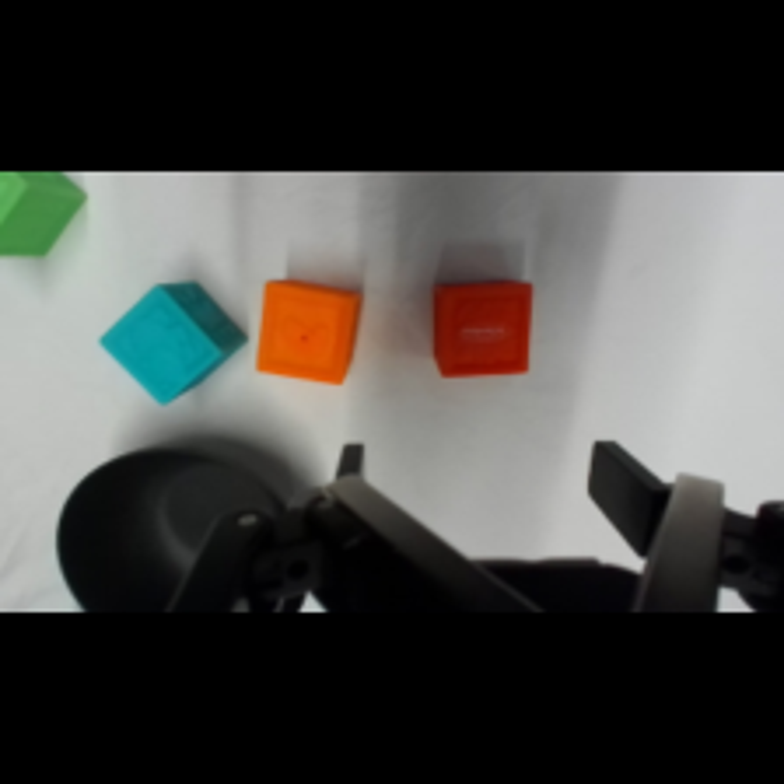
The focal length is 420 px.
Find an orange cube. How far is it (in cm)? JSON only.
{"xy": [309, 334], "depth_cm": 26.0}
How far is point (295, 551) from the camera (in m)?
0.100
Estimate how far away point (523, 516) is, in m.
0.345
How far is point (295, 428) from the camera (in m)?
0.327
